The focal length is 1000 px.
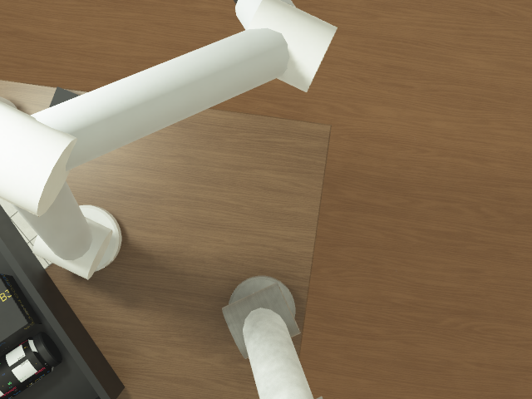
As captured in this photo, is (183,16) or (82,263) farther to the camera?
(183,16)

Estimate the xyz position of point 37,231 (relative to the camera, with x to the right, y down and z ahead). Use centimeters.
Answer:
(-26.7, 3.7, 117.1)

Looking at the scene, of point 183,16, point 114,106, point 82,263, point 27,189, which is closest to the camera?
point 27,189

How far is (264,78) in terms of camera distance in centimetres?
106.3

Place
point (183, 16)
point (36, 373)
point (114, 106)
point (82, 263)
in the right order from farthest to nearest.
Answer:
point (183, 16)
point (36, 373)
point (82, 263)
point (114, 106)

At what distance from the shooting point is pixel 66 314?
1510mm

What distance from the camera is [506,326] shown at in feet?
8.232

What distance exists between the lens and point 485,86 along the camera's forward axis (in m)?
2.508

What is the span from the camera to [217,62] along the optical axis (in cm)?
101.7

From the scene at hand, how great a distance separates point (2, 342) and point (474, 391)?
1400 mm

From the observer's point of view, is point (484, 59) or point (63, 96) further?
point (484, 59)

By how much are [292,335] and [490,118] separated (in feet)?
4.254

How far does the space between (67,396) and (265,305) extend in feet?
1.285

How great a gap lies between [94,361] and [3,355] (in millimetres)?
145

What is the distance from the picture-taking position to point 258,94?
2508 millimetres

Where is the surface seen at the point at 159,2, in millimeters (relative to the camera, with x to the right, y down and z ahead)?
(-267, -494, 2508)

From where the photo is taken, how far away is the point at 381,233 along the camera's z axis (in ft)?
8.231

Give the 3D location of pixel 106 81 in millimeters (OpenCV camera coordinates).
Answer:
(-398, -296, 2508)

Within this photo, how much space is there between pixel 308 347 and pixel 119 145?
1.622 meters

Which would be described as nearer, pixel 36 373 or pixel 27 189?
pixel 27 189

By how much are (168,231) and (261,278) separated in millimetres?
164

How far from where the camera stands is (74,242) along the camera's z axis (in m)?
1.271

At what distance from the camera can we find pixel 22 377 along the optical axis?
149.7 centimetres
